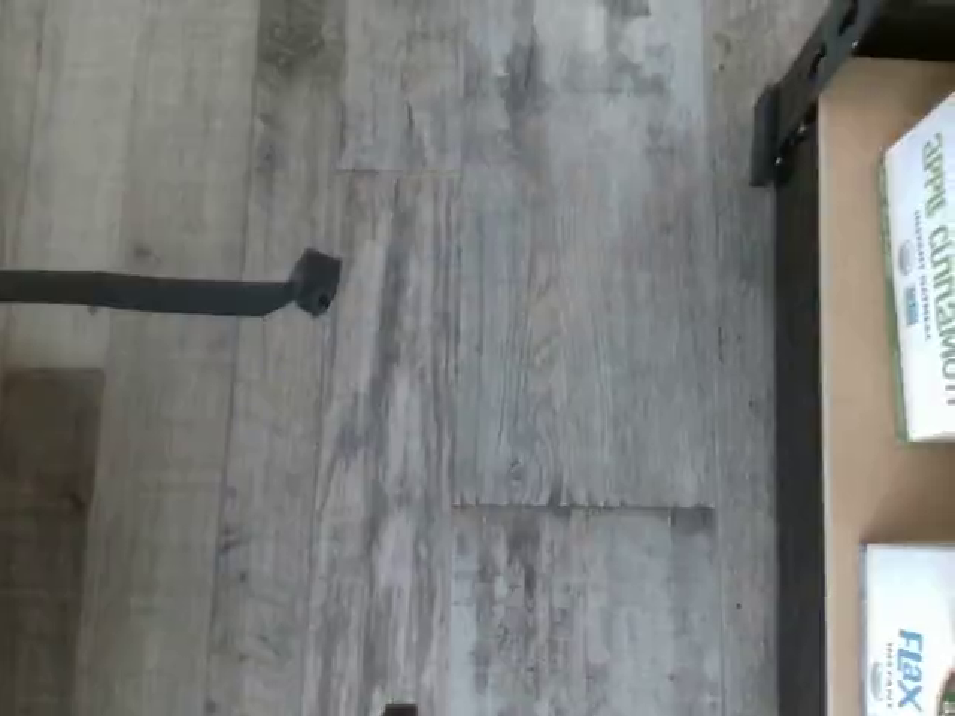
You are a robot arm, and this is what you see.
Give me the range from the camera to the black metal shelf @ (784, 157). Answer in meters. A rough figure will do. About 0.45 metres.
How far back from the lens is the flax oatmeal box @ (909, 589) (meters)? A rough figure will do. About 0.32 metres.
